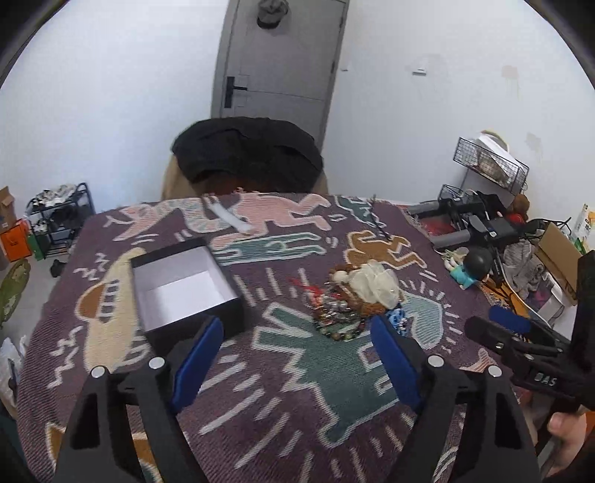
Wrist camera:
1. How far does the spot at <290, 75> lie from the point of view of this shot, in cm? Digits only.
128.2
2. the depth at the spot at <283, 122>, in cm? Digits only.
69.3
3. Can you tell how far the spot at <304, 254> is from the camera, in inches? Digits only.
14.8
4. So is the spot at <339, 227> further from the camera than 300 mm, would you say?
Yes.
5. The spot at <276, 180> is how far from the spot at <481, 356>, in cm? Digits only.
65.7
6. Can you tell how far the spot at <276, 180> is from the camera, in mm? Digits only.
652
